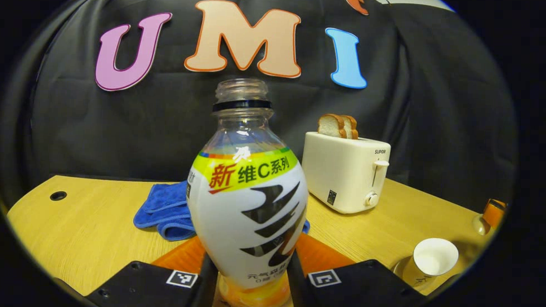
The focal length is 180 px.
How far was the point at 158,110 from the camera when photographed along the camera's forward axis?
0.407 meters

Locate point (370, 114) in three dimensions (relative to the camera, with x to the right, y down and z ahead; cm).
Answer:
(40.9, -17.7, 64.3)

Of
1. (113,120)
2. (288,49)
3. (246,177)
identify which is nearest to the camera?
(246,177)

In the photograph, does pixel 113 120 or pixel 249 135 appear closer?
pixel 249 135

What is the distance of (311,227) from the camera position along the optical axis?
0.280 meters

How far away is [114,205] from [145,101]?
326 mm

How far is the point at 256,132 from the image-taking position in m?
0.076

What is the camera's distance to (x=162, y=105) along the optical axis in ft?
1.330

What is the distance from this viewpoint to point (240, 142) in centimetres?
7.1

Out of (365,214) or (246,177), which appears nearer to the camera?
(246,177)

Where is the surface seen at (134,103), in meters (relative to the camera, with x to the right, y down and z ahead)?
(-0.384, -0.161, 0.372)

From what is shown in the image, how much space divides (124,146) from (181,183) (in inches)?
11.18

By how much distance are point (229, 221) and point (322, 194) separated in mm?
343

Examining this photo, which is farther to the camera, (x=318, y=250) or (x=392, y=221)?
(x=392, y=221)

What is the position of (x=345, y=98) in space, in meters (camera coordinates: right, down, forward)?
(0.276, -0.232, 0.602)

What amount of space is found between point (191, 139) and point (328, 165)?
0.370 meters

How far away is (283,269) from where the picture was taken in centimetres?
8.7

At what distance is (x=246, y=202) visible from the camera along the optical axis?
6.2 centimetres

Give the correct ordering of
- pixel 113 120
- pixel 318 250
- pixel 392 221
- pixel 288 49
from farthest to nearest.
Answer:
pixel 288 49 > pixel 113 120 > pixel 392 221 > pixel 318 250

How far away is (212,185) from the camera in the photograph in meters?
0.063

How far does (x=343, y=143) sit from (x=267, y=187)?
29.2 cm

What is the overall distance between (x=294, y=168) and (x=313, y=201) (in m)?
0.347

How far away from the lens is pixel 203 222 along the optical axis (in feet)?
0.216
